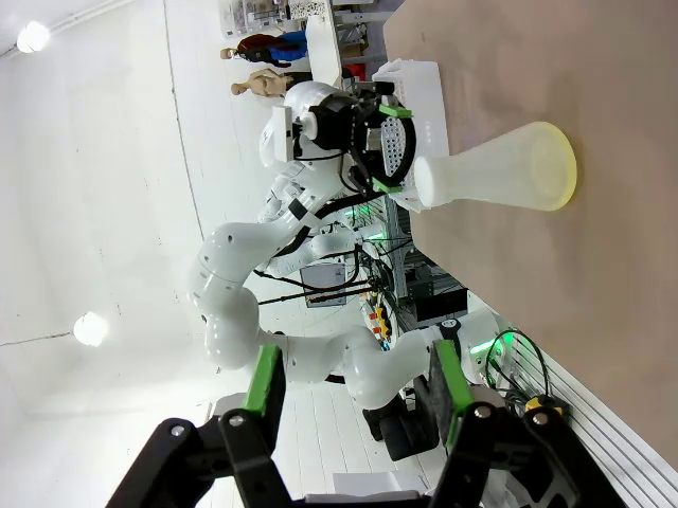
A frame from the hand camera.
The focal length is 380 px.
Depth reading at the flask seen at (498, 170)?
0.33 m
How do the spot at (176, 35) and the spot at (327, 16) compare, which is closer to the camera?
the spot at (327, 16)
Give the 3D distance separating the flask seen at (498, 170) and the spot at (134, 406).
4.26 m
